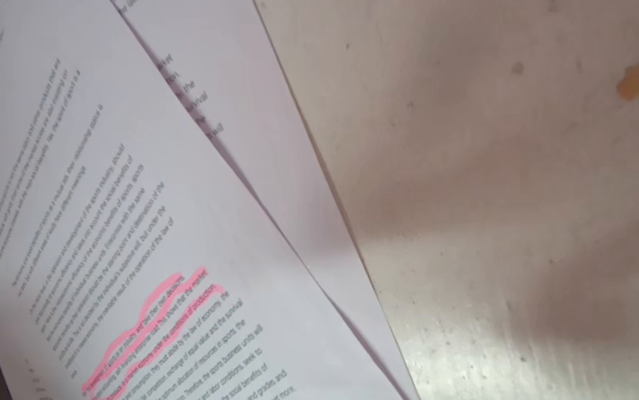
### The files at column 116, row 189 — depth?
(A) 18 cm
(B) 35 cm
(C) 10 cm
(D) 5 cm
(A) 18 cm

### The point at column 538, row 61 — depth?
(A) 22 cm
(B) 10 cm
(B) 10 cm

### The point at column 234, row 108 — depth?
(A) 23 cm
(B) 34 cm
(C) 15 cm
(C) 15 cm

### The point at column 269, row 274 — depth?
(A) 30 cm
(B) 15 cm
(B) 15 cm

